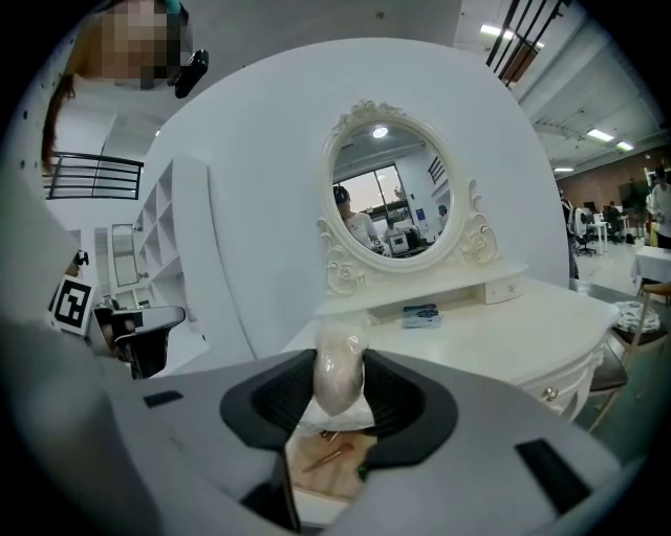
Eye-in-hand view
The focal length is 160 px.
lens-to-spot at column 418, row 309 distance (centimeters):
51
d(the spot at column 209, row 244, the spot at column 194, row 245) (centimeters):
10
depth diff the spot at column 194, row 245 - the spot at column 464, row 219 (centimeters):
23
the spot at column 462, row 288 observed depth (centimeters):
49
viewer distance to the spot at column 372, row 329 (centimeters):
50
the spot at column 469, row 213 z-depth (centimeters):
45
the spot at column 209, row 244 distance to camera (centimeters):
78
